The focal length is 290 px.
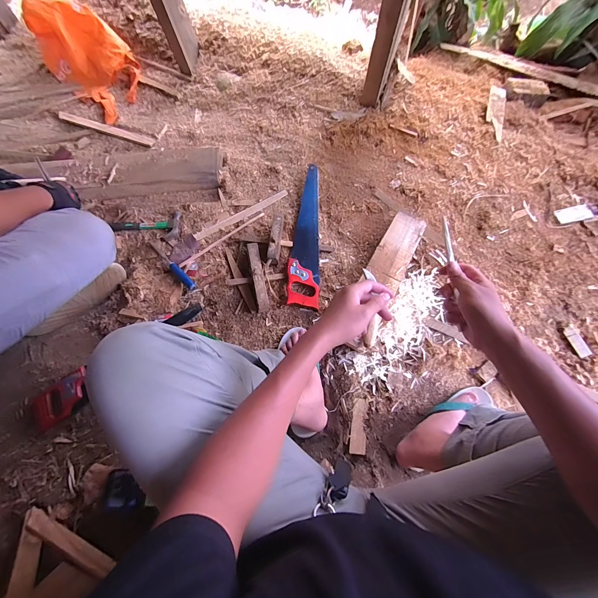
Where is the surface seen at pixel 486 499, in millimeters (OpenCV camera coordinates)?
(257, 275, 392)

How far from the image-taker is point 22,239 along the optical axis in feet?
2.000

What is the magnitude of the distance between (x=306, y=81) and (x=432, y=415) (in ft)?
3.653

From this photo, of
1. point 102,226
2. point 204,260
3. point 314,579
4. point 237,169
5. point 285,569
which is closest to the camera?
point 314,579

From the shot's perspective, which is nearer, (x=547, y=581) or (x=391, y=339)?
(x=547, y=581)

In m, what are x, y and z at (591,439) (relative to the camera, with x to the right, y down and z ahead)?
(0.309, 0.148, 0.302)

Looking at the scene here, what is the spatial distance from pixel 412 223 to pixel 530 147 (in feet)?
1.640

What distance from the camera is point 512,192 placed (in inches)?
33.61

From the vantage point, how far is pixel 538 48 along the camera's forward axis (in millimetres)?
997

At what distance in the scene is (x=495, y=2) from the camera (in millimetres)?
1074

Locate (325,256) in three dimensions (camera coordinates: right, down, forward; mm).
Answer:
(75, -122, 819)

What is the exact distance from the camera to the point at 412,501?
1.435 feet

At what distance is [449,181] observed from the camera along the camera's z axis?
87.2 centimetres

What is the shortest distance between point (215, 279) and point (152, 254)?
0.704ft

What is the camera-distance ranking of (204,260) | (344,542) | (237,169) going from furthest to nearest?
(237,169)
(204,260)
(344,542)

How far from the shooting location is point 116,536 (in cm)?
60.6

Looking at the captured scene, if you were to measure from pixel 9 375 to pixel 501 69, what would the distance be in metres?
1.823

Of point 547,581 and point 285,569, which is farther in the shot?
point 547,581

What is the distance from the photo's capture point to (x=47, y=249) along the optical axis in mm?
612

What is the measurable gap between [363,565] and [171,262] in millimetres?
799

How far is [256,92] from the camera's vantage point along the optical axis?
1027 millimetres

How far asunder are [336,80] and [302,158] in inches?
12.32
